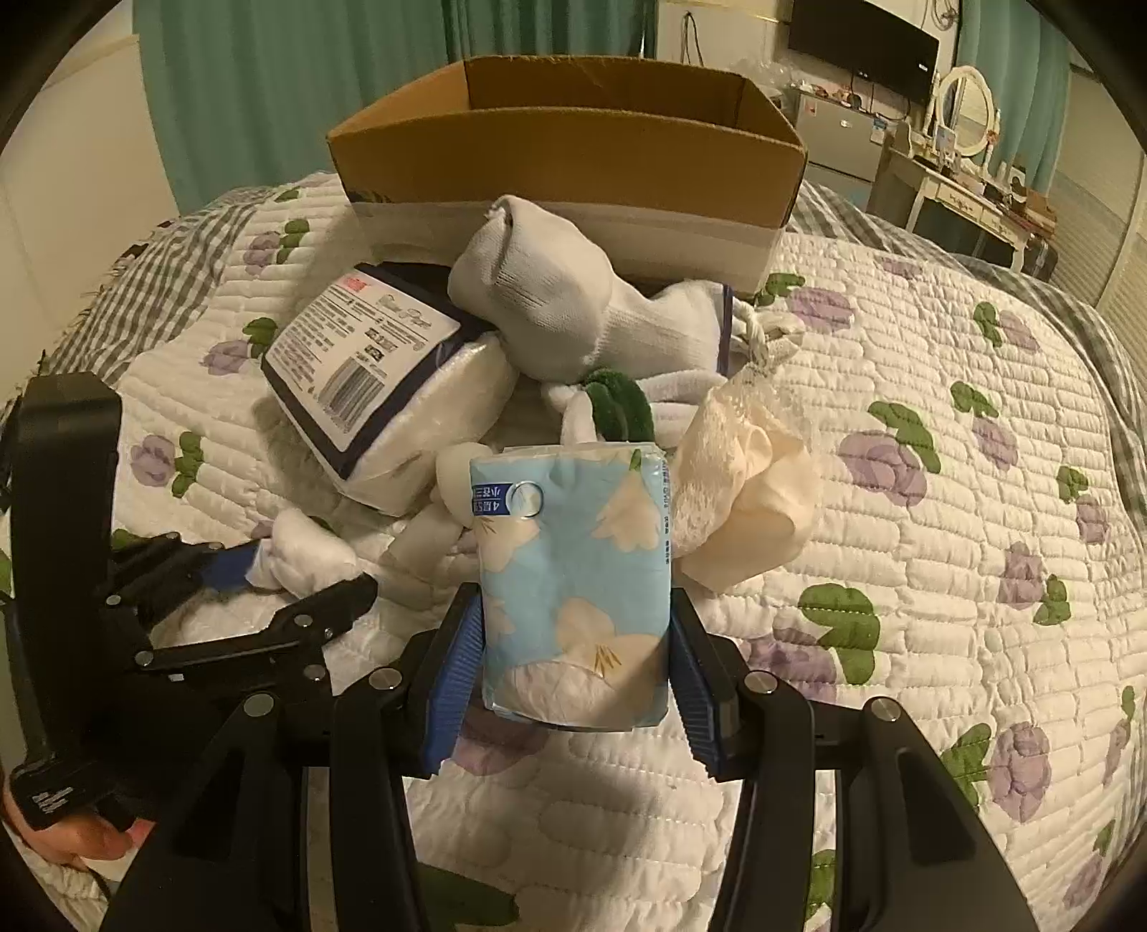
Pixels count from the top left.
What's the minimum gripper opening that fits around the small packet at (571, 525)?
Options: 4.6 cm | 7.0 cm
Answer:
4.6 cm
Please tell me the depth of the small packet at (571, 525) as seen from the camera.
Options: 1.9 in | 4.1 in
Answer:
4.1 in
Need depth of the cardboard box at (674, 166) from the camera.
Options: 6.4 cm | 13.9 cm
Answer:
13.9 cm
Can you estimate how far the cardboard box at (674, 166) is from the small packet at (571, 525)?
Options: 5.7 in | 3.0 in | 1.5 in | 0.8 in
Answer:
5.7 in
